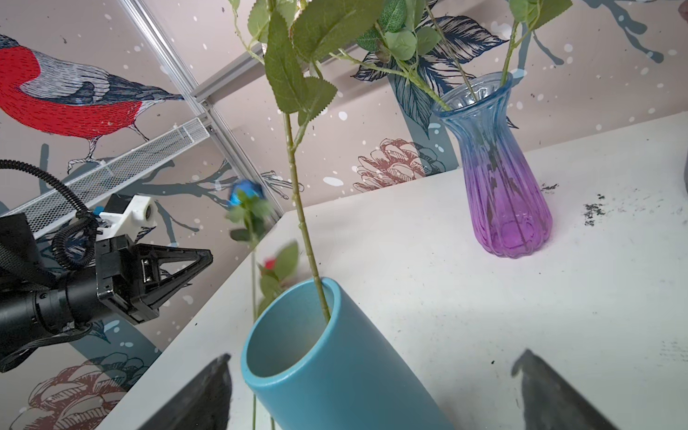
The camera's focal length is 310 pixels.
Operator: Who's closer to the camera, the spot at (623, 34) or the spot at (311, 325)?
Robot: spot at (311, 325)
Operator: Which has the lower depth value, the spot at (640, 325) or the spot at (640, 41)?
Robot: spot at (640, 325)
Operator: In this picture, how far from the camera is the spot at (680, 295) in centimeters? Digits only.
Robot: 27.9
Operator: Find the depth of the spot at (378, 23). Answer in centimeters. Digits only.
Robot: 36.1
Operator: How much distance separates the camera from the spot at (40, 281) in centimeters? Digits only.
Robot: 36.3
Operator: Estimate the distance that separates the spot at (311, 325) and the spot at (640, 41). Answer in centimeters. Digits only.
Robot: 64.4
